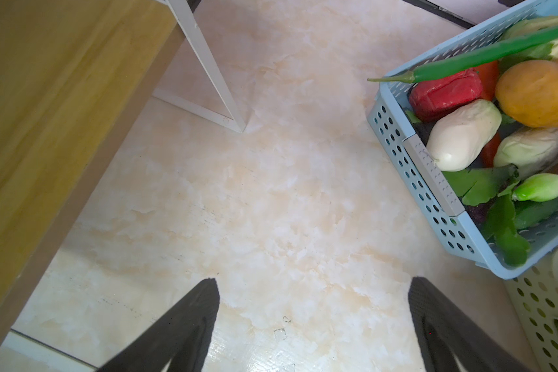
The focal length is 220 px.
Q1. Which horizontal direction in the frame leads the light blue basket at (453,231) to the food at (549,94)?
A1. right

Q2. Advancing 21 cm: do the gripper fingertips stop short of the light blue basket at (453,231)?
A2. nope

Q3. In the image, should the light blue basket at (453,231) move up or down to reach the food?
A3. up

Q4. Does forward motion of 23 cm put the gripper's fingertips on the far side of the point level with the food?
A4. yep

